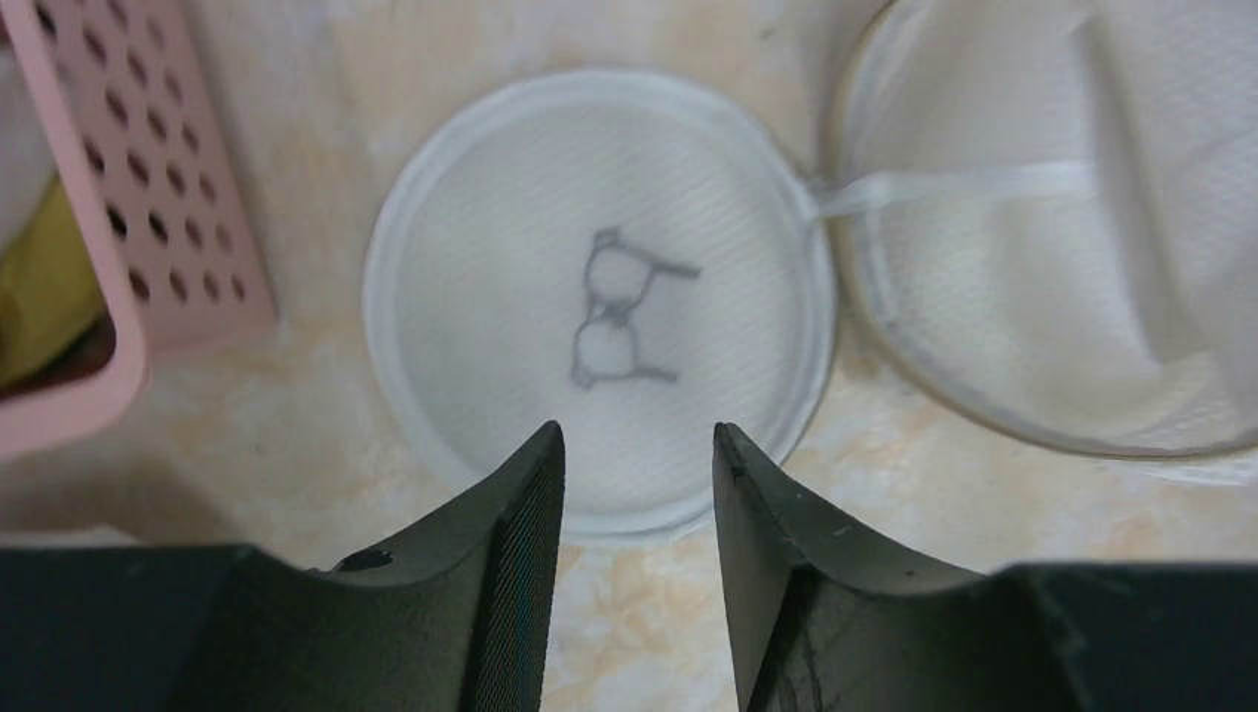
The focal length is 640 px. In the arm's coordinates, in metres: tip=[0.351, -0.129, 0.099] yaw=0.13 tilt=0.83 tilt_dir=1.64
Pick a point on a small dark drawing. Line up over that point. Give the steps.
Small dark drawing: pixel (614, 304)
Where the gripper would land: (623, 402)
Error right in the image ≈ -0.004 m
Error up in the image ≈ 0.035 m
Image right, in the arm's axes = (cos(yaw), sin(yaw)) = (cos(0.13), sin(0.13)) = (0.992, 0.130)
Image up, in the arm's axes = (-sin(yaw), cos(yaw)) = (-0.130, 0.992)
Move = error right · image right + error up · image up = -0.004 · (0.992, 0.130) + 0.035 · (-0.130, 0.992) = (-0.009, 0.034) m
Goal = tip + move = (0.351, -0.129) + (-0.009, 0.034) = (0.342, -0.095) m
Length of the move = √((-0.009)² + 0.034²) = 0.035 m
Lined up already (within 0.02 m)? 0.035 ≥ 0.02, so no
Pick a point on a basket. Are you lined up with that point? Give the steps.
Basket: pixel (163, 193)
Where the gripper would land: (623, 402)
Error right in the image ≈ -0.122 m
Error up in the image ≈ 0.060 m
Image right, in the arm's axes = (cos(yaw), sin(yaw)) = (cos(0.13), sin(0.13)) = (0.992, 0.130)
Image up, in the arm's axes = (-sin(yaw), cos(yaw)) = (-0.130, 0.992)
Move = error right · image right + error up · image up = -0.122 · (0.992, 0.130) + 0.060 · (-0.130, 0.992) = (-0.129, 0.044) m
Goal = tip + move = (0.351, -0.129) + (-0.129, 0.044) = (0.222, -0.085) m
Length of the move = √((-0.129)² + 0.044²) = 0.136 m
Lined up (within 0.02 m)? 0.136 ≥ 0.02, so no
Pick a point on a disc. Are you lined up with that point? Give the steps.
Disc: pixel (603, 178)
Where the gripper would land: (623, 402)
Error right in the image ≈ -0.008 m
Error up in the image ≈ 0.078 m
Image right, in the arm's axes = (cos(yaw), sin(yaw)) = (cos(0.13), sin(0.13)) = (0.992, 0.130)
Image up, in the arm's axes = (-sin(yaw), cos(yaw)) = (-0.130, 0.992)
Move = error right · image right + error up · image up = -0.008 · (0.992, 0.130) + 0.078 · (-0.130, 0.992) = (-0.018, 0.076) m
Goal = tip + move = (0.351, -0.129) + (-0.018, 0.076) = (0.333, -0.053) m
Length of the move = √((-0.018)² + 0.076²) = 0.078 m
Lined up (within 0.02 m)? 0.078 ≥ 0.02, so no
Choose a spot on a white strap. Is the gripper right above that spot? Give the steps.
White strap: pixel (950, 187)
Where the gripper would land: (623, 402)
Error right in the image ≈ 0.106 m
Error up in the image ≈ 0.073 m
Image right, in the arm's axes = (cos(yaw), sin(yaw)) = (cos(0.13), sin(0.13)) = (0.992, 0.130)
Image up, in the arm's axes = (-sin(yaw), cos(yaw)) = (-0.130, 0.992)
Move = error right · image right + error up · image up = 0.106 · (0.992, 0.130) + 0.073 · (-0.130, 0.992) = (0.096, 0.086) m
Goal = tip + move = (0.351, -0.129) + (0.096, 0.086) = (0.447, -0.043) m
Length of the move = √(0.096² + 0.086²) = 0.129 m
Lined up (within 0.02 m)? 0.129 ≥ 0.02, so no
